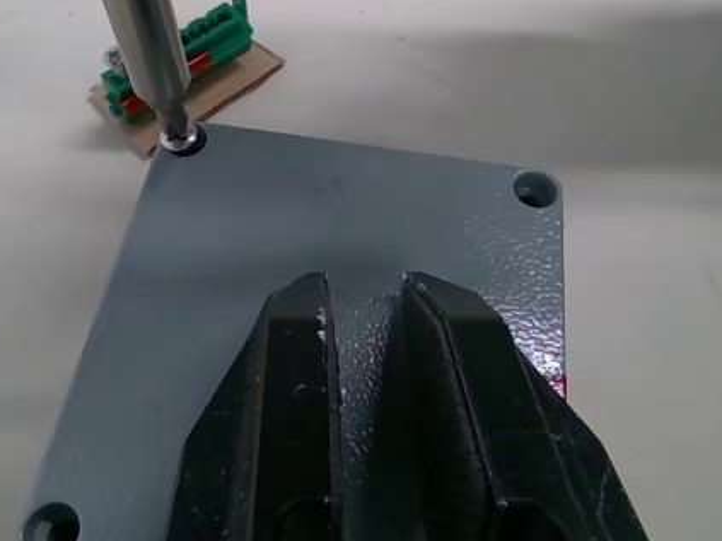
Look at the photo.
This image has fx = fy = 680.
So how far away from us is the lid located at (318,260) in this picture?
around 10.5 cm
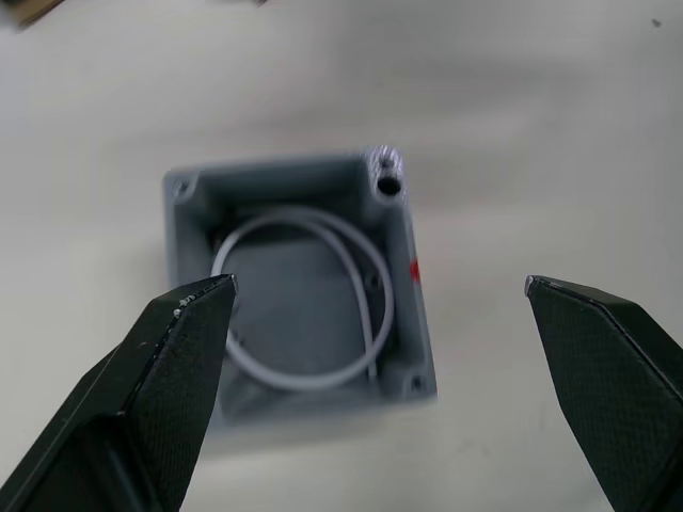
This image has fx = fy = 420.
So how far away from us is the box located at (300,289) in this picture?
around 16.0 cm
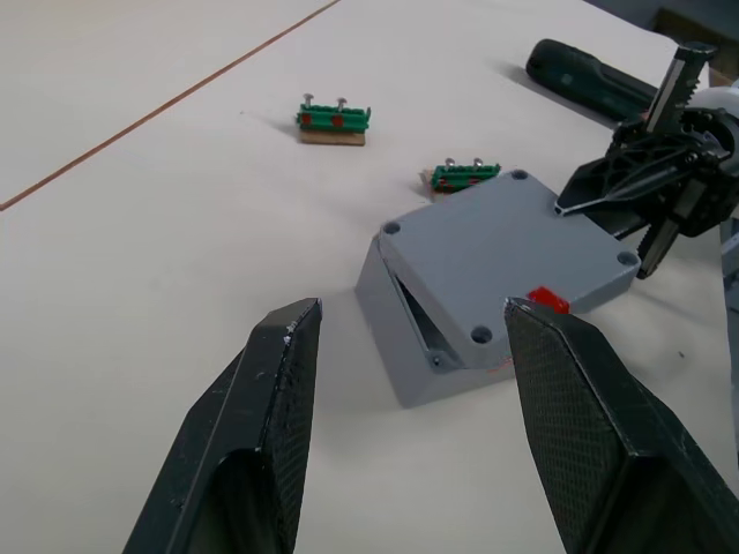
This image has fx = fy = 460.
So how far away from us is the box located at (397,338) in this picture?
around 20.1 cm
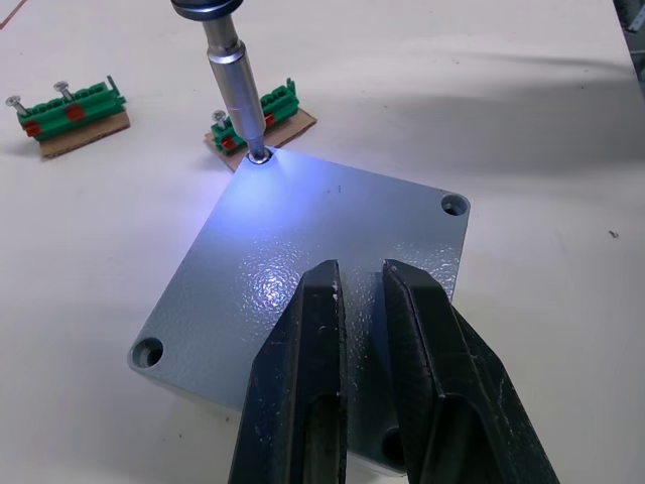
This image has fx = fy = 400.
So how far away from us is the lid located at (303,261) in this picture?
around 10.9 cm
